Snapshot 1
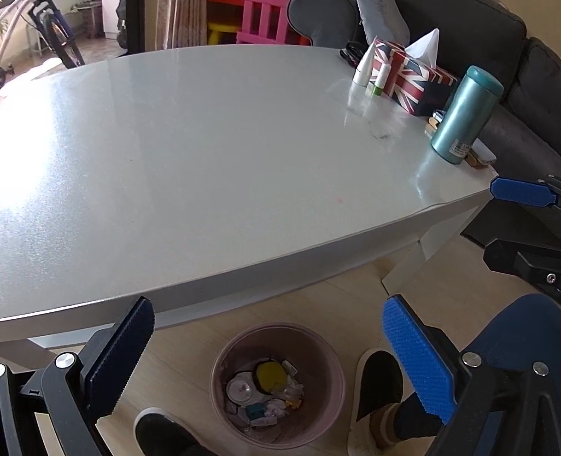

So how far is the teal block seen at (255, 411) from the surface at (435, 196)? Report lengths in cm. 52.5
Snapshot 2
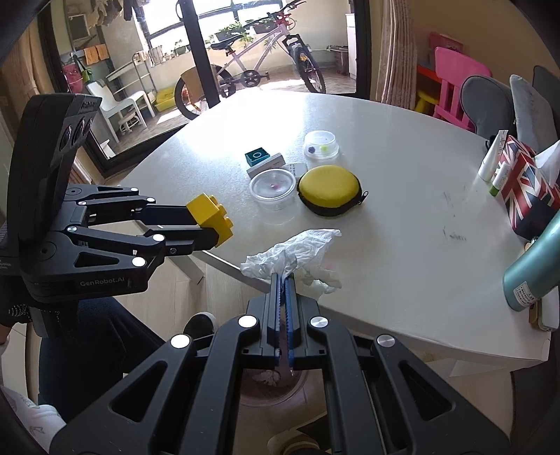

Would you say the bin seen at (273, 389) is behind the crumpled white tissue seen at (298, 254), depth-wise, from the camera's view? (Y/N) Y
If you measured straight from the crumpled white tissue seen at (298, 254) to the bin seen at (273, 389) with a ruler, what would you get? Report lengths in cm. 54.8
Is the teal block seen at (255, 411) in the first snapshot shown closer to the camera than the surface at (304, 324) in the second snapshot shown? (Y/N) N
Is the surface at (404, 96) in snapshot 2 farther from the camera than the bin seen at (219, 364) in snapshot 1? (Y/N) Y
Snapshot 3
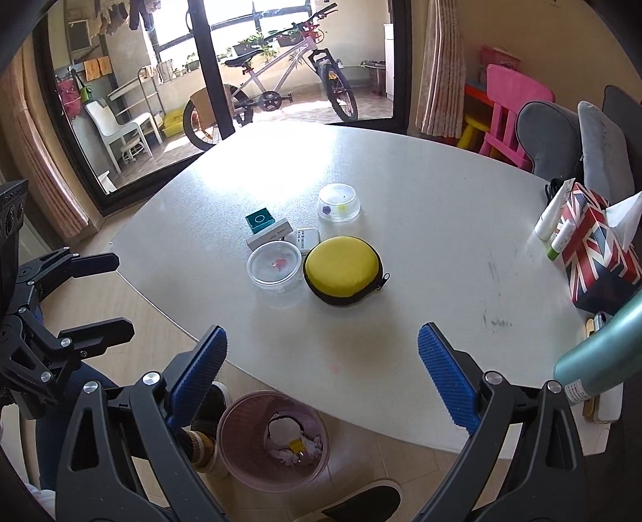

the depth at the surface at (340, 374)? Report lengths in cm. 20.2
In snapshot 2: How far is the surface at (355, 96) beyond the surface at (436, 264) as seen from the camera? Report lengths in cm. 115.4
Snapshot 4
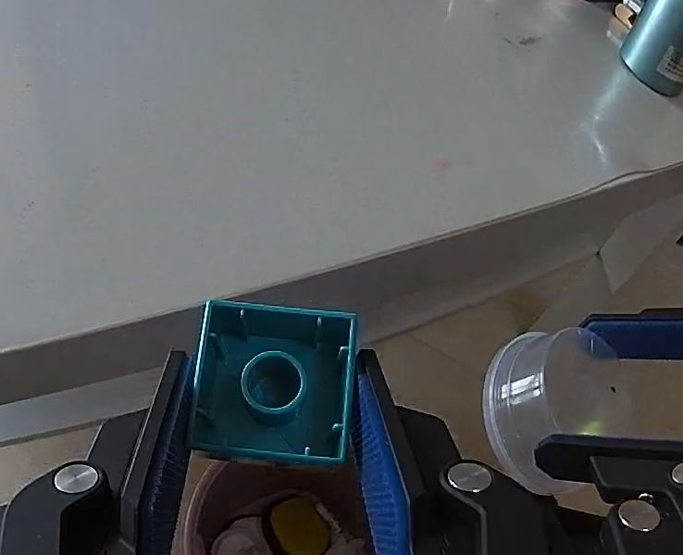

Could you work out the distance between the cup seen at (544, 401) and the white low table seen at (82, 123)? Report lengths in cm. 24.5
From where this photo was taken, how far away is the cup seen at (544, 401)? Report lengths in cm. 17.9
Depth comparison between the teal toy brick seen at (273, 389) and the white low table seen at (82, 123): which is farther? white low table
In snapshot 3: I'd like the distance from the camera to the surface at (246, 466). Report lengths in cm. 36.0
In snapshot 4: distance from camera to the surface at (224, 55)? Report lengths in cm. 30.9
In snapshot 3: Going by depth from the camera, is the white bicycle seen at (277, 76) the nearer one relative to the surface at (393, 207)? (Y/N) N
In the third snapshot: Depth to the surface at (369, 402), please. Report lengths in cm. 18.2
